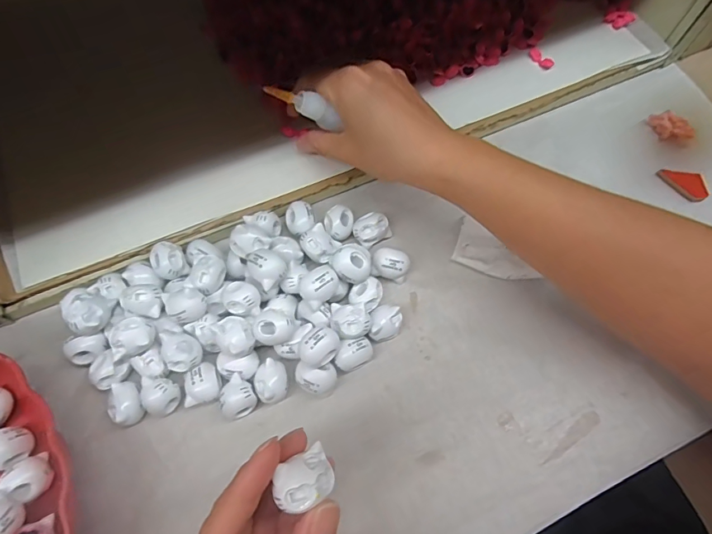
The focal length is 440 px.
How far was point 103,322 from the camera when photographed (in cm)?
26.8

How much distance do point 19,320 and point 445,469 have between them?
11.65 inches

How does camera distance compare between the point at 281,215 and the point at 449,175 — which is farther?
the point at 281,215

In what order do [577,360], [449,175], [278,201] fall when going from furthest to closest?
[278,201] → [577,360] → [449,175]

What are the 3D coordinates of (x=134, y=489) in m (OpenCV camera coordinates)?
(-0.129, 0.130, 0.257)

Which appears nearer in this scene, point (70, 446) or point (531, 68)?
point (70, 446)

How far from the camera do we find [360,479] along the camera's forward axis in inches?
10.26

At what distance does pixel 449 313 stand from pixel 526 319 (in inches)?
2.05

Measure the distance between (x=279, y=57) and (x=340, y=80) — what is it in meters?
0.11

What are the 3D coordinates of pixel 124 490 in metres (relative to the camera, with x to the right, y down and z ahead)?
(-0.135, 0.130, 0.257)

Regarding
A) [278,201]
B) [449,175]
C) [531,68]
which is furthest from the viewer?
[531,68]

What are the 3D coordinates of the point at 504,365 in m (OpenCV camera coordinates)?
(0.097, 0.064, 0.287)

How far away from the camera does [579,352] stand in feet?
0.94

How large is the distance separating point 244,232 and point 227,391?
97mm

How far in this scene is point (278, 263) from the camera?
0.893ft

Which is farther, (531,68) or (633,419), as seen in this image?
(531,68)

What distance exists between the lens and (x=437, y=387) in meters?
0.28

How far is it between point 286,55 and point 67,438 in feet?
0.99

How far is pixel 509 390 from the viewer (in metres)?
0.28

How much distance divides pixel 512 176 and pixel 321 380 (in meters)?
0.16

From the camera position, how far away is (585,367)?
283mm

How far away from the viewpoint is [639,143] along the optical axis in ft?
1.18

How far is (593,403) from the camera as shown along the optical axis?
27.5 centimetres
